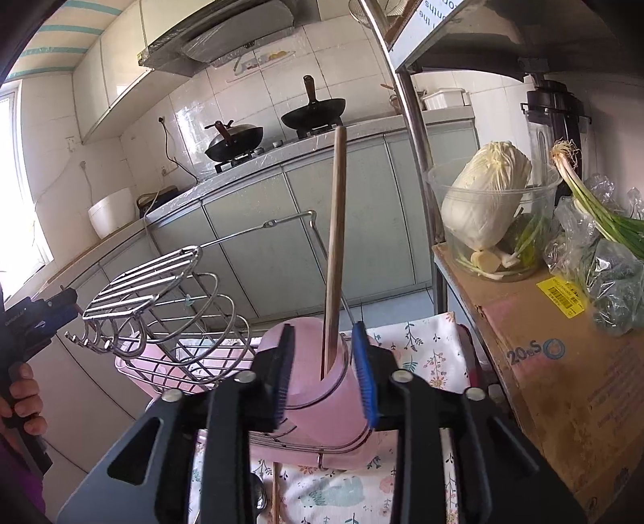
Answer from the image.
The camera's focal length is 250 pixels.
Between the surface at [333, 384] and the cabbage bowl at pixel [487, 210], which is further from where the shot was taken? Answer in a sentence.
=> Between the cabbage bowl at pixel [487, 210] and the surface at [333, 384], the more distant from the lens is the cabbage bowl at pixel [487, 210].
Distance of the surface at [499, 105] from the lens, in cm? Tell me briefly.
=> The camera depth at the surface at [499, 105] is 50.2 cm.
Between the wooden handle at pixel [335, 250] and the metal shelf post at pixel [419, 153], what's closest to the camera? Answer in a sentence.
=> Of the wooden handle at pixel [335, 250] and the metal shelf post at pixel [419, 153], the lower depth value goes to the wooden handle.
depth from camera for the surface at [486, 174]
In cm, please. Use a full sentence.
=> The distance from the camera to the surface at [486, 174] comes out to 29.0 cm.
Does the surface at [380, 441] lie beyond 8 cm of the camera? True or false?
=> true
